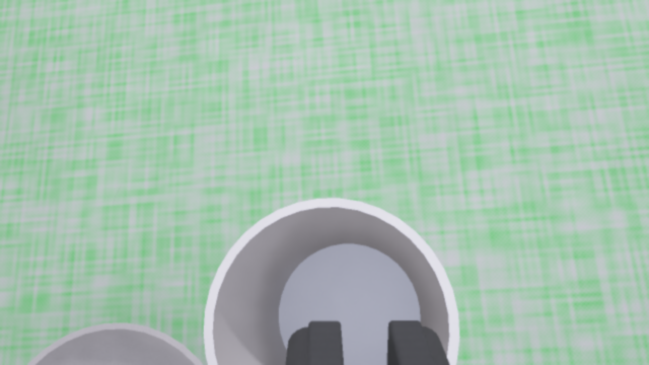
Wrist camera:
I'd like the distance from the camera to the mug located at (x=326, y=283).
I'd estimate 26.1 cm.
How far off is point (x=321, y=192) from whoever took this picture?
Its depth is about 27.8 cm.
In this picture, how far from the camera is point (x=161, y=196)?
The depth is 28.8 cm.
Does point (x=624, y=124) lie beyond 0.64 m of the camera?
no
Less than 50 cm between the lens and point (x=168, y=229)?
yes
